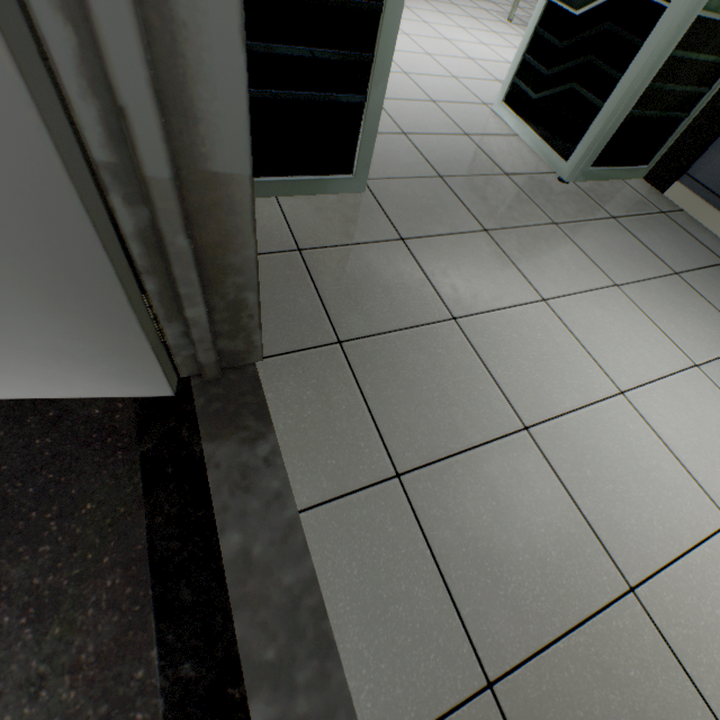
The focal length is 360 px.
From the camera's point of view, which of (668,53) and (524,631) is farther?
(668,53)

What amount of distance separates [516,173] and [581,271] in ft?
2.98

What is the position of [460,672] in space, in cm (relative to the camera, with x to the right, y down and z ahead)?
(23, 71, 82)

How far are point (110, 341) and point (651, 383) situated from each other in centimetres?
188

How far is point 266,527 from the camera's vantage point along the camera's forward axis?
0.92 meters

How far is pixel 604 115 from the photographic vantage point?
2.07 meters

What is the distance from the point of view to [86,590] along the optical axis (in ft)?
2.56

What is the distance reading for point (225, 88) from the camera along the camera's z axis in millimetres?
556

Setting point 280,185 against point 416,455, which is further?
point 280,185

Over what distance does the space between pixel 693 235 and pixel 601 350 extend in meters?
1.55

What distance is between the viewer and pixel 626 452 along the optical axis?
1252mm

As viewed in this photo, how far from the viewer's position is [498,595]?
926 mm

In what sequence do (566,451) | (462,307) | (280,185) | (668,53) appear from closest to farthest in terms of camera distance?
1. (566,451)
2. (462,307)
3. (280,185)
4. (668,53)

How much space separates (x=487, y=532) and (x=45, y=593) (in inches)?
41.6

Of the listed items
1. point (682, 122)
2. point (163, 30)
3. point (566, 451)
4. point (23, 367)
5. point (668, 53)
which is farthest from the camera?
point (682, 122)

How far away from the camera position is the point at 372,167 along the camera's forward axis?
203 cm

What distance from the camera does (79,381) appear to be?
0.94 metres

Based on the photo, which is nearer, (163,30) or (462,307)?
(163,30)

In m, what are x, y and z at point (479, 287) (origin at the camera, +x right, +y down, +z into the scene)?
(0.54, -0.32, 1.61)

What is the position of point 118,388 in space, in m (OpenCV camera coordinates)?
(-0.66, 0.08, 0.98)

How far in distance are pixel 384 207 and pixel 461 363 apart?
3.15ft

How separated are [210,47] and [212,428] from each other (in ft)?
2.79

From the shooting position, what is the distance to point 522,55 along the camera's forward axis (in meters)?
2.54
